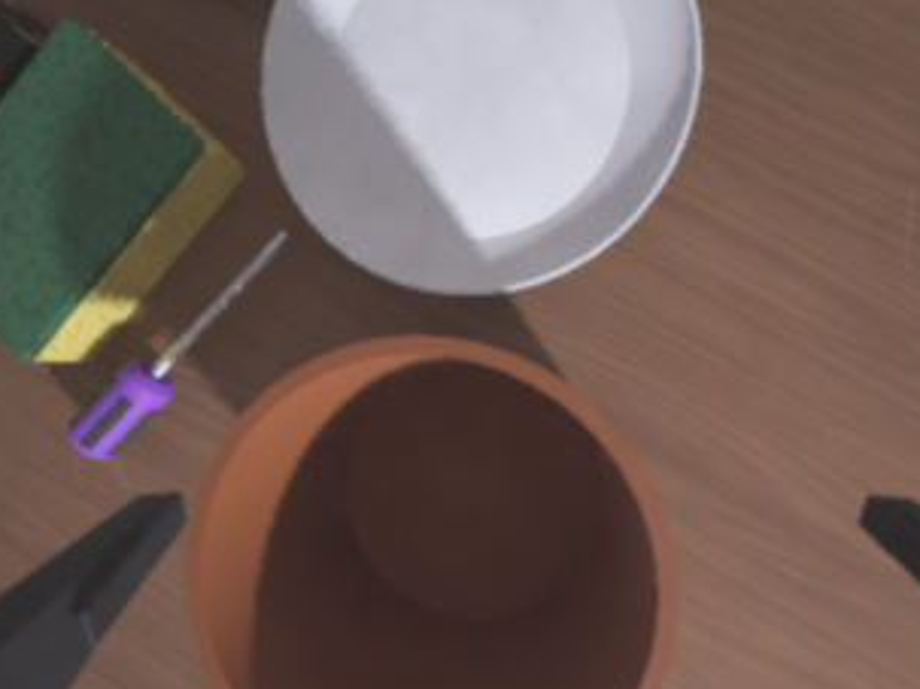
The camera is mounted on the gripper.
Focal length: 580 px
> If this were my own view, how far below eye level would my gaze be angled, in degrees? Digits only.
81
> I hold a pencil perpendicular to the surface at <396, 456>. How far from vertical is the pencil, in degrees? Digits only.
0
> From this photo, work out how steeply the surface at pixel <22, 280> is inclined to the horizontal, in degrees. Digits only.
0
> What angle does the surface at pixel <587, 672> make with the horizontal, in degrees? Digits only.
89
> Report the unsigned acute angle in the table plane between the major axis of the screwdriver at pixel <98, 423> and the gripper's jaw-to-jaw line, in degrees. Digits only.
44
